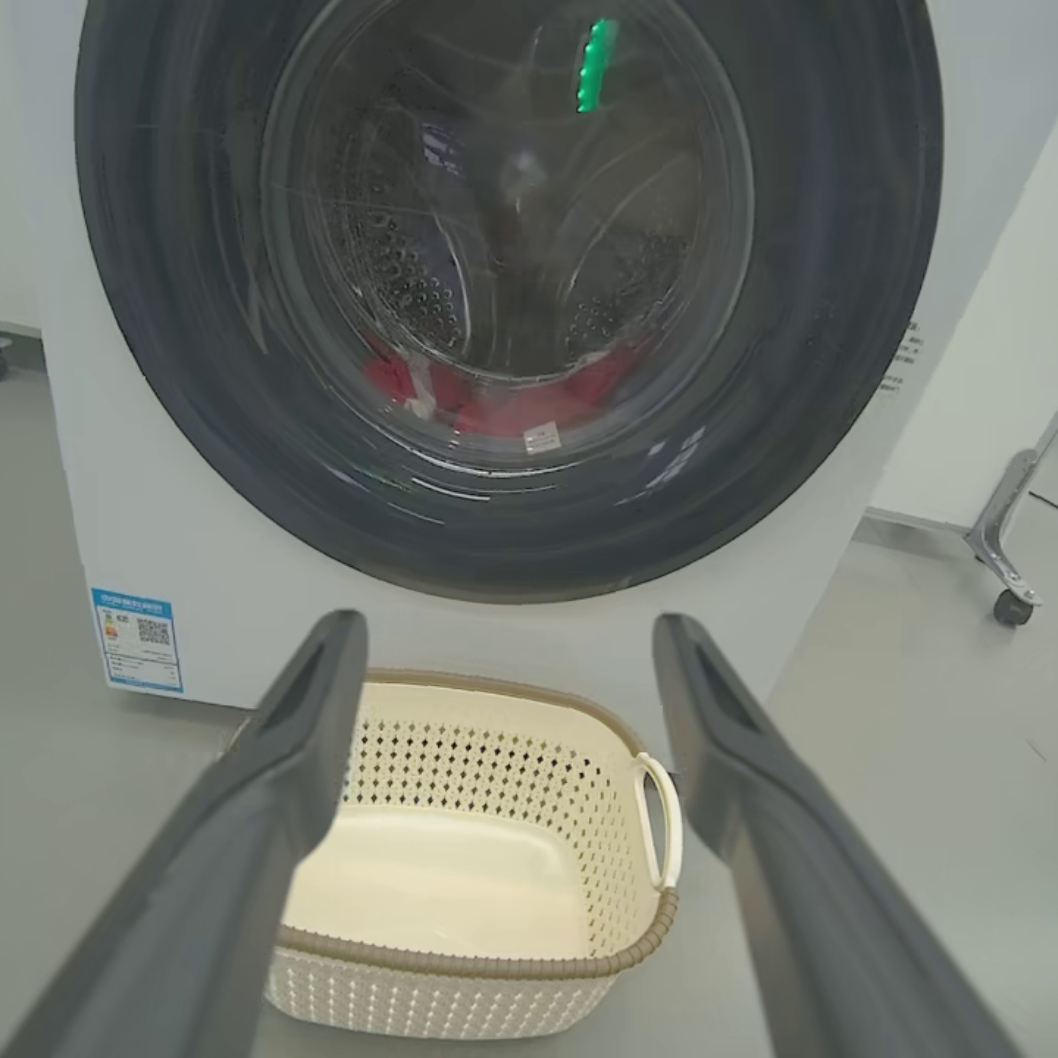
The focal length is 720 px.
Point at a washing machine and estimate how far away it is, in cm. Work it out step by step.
Position in the image: (512, 266)
Edges: (49, 370), (930, 370)
Apparent size = 930 - 49 = 881 px
Physical size ~ 59.3 cm
Depth = focal length * physical size / apparent size = 720 * 59.3 / 881 = 48.5 cm
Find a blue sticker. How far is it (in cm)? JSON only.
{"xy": [132, 619], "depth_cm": 60.8}
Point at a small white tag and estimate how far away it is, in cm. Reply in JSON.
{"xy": [544, 438], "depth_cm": 51.9}
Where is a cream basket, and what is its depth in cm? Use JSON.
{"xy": [479, 901], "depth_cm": 57.7}
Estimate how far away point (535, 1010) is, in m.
0.440
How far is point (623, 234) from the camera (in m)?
0.469
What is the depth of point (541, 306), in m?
0.510
